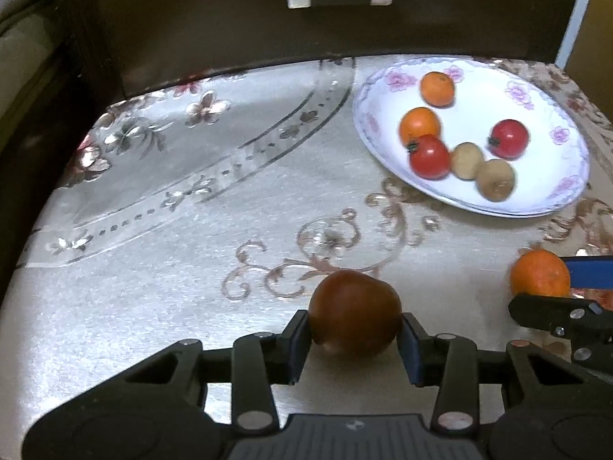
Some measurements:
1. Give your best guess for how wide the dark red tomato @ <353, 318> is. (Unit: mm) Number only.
38
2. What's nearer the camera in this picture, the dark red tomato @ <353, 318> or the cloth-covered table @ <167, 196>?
dark red tomato
